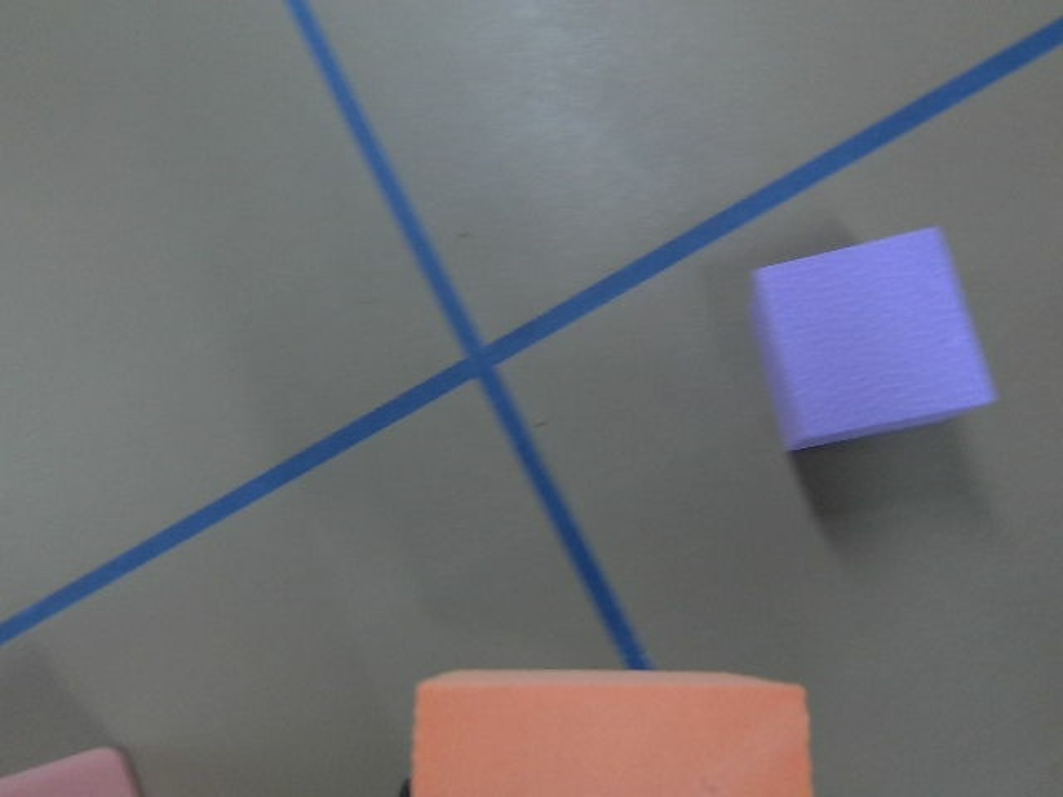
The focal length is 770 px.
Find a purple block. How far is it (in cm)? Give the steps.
Pixel: (866, 331)
Edges: (847, 247), (891, 428)
Size in the image = √((891 − 847)² + (428 − 247)²) = 186 px
Physical size ≈ 6.3 cm
Distance = focal length × physical size ÷ size in the image = 770 × 6.3 ÷ 186 = 26.1 cm
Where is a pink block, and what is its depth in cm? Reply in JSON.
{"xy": [97, 772], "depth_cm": 35.4}
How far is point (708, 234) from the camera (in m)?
0.331
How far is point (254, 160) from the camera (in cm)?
38.5
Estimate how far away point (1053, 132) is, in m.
0.305
